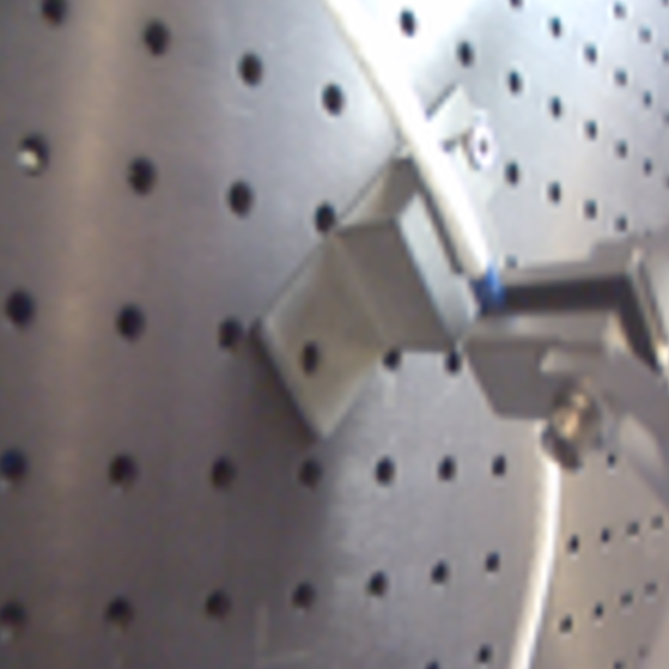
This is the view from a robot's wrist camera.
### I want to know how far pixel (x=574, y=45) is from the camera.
8.9 inches.

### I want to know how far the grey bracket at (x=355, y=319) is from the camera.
6.4 inches.

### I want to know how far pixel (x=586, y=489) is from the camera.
9.2 inches.

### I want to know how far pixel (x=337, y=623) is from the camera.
6.5 inches.

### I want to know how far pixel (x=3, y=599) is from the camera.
4.6 inches.

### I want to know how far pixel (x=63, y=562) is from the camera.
4.9 inches.

